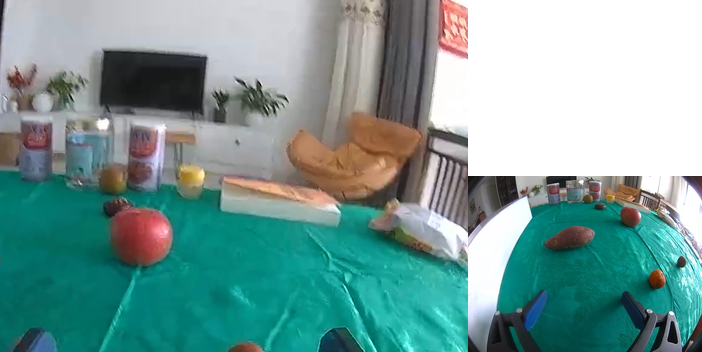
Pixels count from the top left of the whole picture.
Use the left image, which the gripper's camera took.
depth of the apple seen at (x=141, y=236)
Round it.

Approx. 0.39 m.

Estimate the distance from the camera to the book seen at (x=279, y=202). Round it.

Approx. 0.61 m.

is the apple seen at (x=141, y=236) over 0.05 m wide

Yes.

